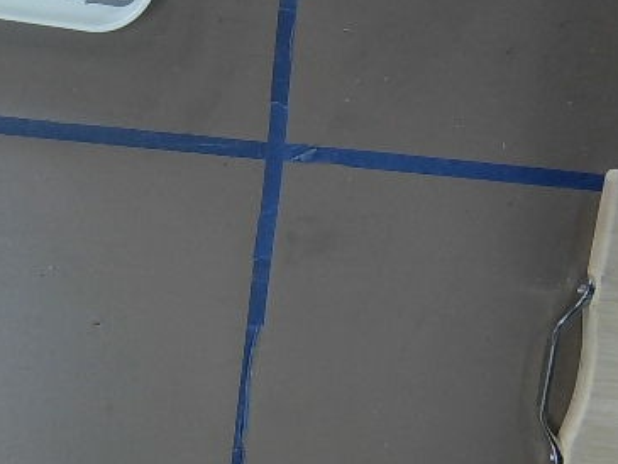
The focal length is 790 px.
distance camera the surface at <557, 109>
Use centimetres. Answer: 46.1 cm
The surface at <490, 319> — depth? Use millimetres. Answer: 472 mm
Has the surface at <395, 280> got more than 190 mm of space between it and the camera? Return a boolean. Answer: true
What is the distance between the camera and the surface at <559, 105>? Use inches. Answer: 18.1 in
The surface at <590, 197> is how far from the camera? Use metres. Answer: 0.468 m
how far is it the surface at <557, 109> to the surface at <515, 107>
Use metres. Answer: 0.024 m
